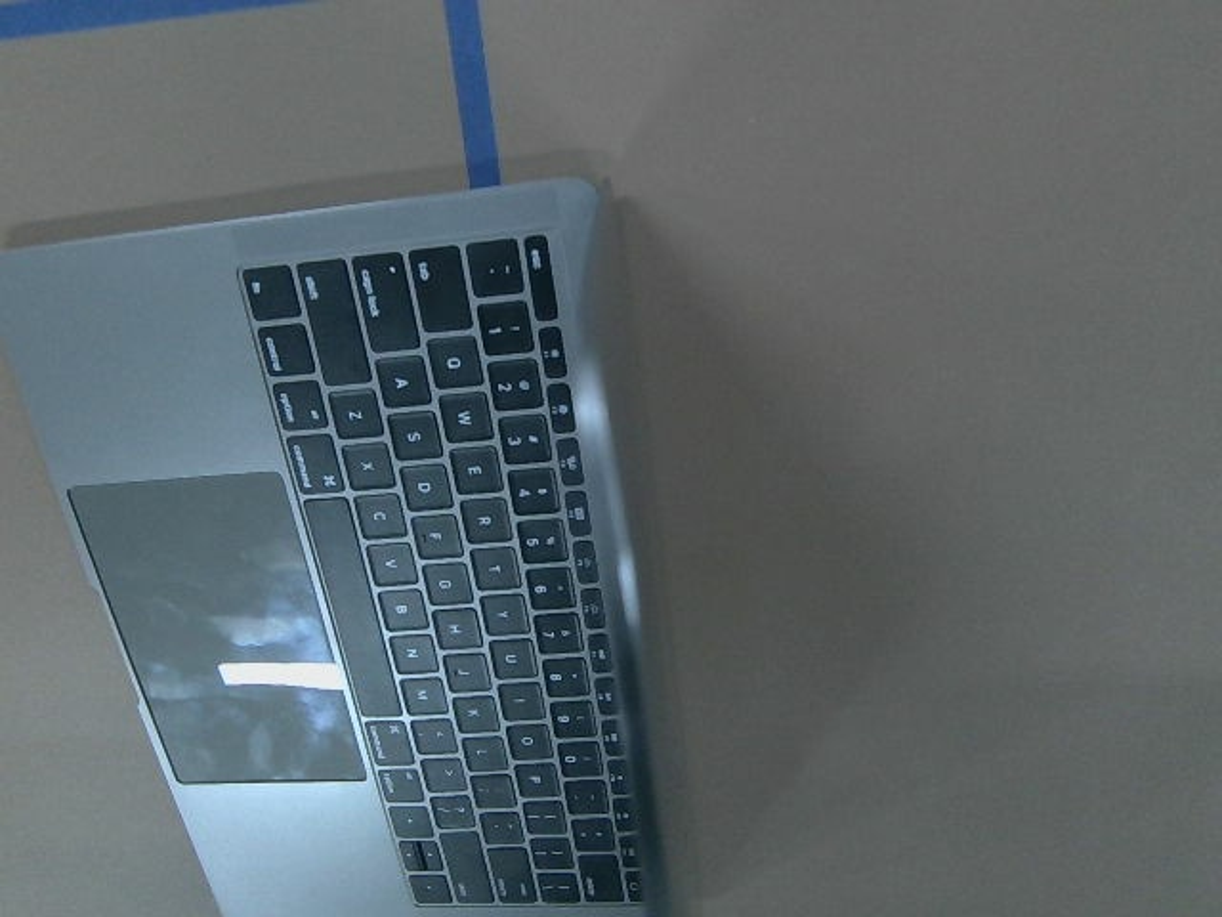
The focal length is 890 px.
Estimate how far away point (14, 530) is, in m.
0.332
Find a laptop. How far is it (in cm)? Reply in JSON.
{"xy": [325, 430], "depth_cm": 29.8}
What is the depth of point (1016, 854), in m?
0.349
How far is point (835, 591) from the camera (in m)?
0.313
